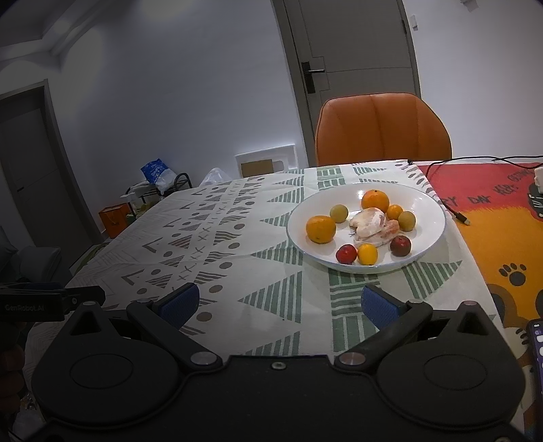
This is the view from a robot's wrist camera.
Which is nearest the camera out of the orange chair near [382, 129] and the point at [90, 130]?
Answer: The orange chair near [382, 129].
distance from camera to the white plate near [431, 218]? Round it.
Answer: 29 centimeters.
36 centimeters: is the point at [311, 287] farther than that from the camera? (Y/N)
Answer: N.
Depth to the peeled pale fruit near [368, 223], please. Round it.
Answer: 28 centimeters.
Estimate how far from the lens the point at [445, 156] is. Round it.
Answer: 69 centimeters.
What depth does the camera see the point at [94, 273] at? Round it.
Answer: 40 centimeters.
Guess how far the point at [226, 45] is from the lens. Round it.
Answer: 146 centimeters.
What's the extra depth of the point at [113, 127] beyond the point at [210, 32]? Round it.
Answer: 48 centimeters.
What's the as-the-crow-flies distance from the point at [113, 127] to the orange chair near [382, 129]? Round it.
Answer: 229 centimeters.
